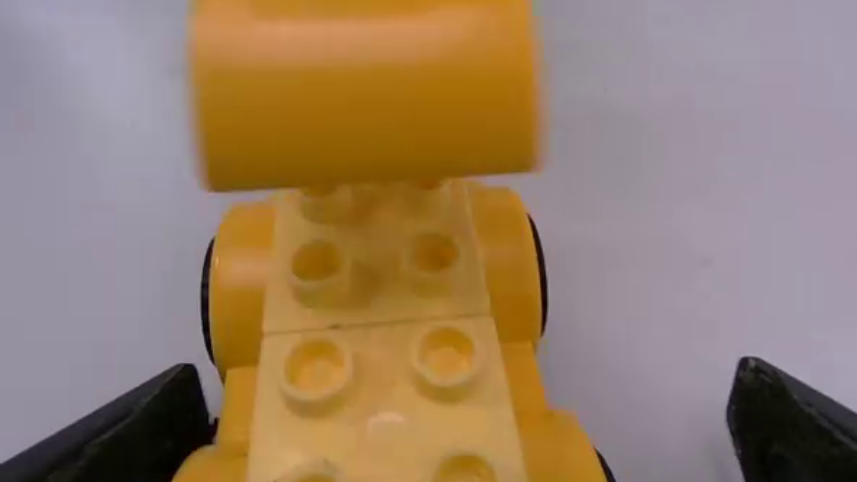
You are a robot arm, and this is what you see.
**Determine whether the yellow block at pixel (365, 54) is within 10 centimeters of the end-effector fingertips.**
Yep.

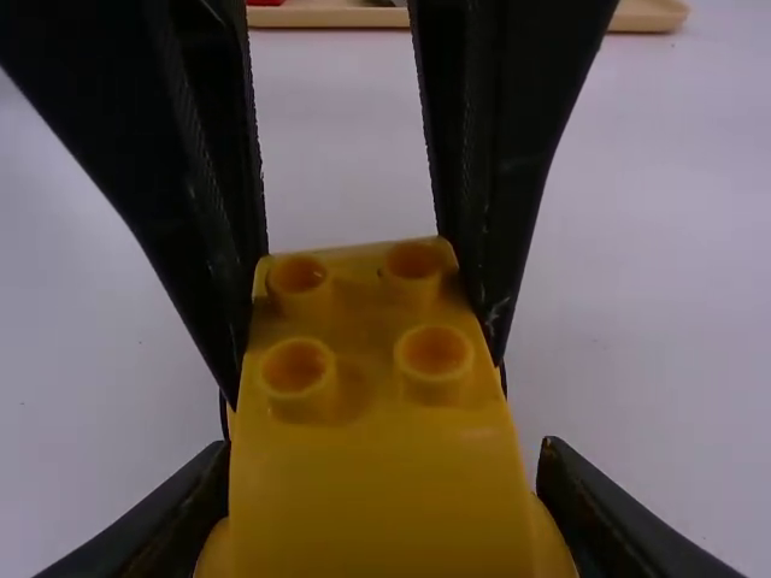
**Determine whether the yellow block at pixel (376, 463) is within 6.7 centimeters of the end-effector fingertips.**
Yep.

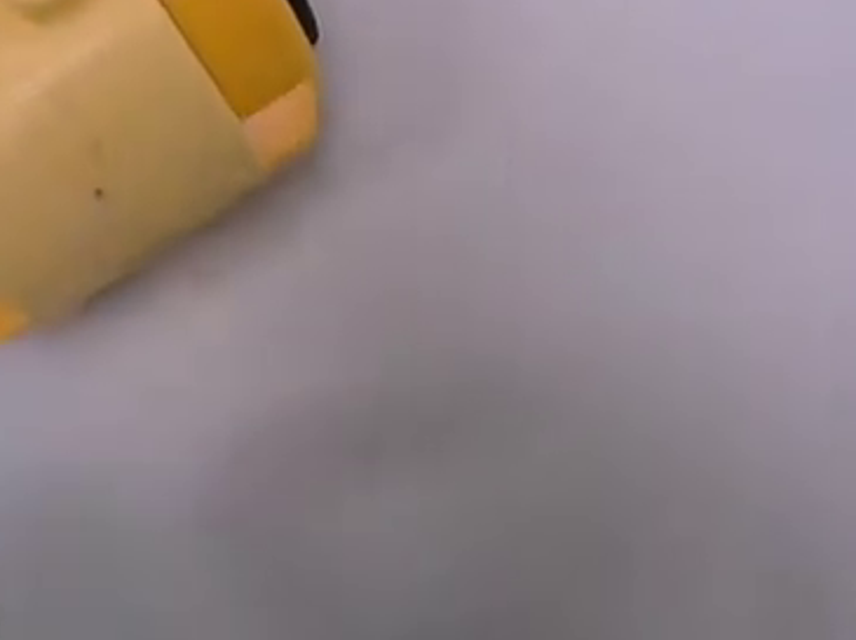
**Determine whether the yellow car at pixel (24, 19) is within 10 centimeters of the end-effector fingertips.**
Yep.

